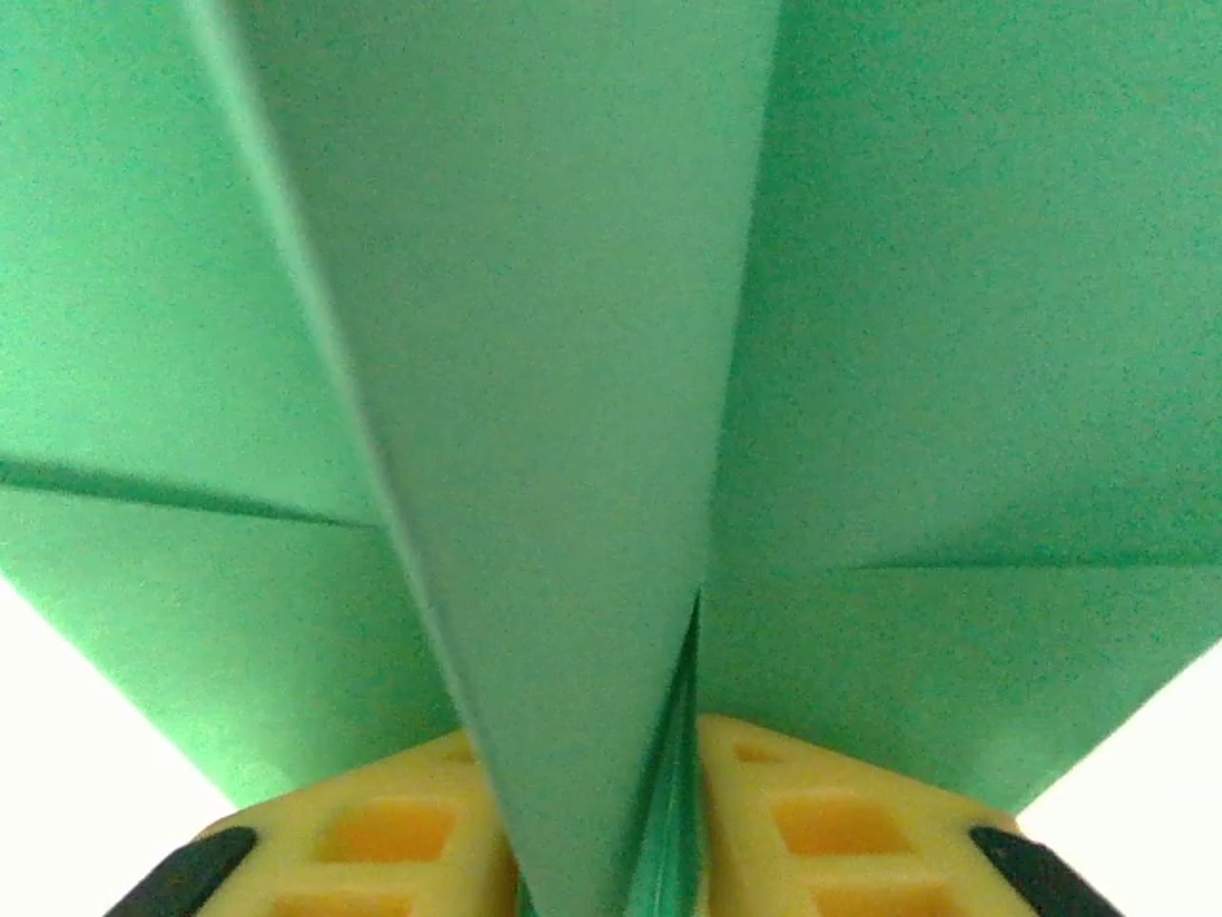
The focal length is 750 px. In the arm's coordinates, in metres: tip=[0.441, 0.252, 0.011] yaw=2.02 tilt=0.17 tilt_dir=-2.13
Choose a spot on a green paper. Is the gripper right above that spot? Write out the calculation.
Green paper: at (308, 640)
Where the gripper would land: (616, 750)
Offset right in the image ≈ -0.033 m
Offset up in the image ≈ 0.019 m
Image right, in the arm's axes = (cos(yaw), sin(yaw)) = (cos(2.02), sin(2.02)) = (-0.434, 0.901)
Image up, in the arm's axes = (-sin(yaw), cos(yaw)) = (-0.901, -0.434)
Move = offset right × image right + offset up × image up = -0.033 × (-0.434, 0.901) + 0.019 × (-0.901, -0.434) = (-0.003, -0.038) m
Goal = tip + move = (0.441, 0.252) + (-0.003, -0.038) = (0.438, 0.214) m
Length of the move = √((-0.003)² + (-0.038)²) = 0.038 m
Lined up (within 0.02 m)? 0.038 ≥ 0.02, so no
